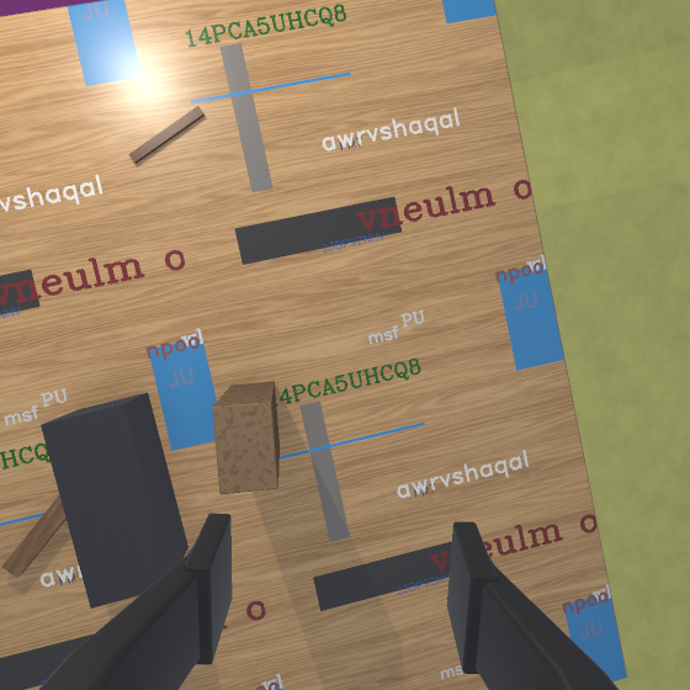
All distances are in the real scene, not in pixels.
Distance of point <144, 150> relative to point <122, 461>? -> about 25.9 cm
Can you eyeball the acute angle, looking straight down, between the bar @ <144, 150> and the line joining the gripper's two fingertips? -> about 38°
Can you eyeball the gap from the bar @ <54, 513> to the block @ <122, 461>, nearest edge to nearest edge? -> about 1.3 cm
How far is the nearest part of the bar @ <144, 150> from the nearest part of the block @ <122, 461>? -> about 19.6 cm
